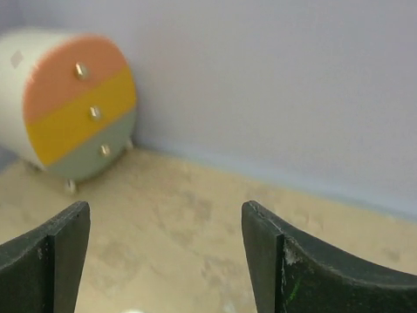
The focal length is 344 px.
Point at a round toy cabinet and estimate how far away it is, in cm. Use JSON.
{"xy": [58, 98], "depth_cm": 52.2}
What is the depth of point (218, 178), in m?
0.625
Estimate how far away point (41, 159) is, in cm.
53.5
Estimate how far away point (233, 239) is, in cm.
51.8
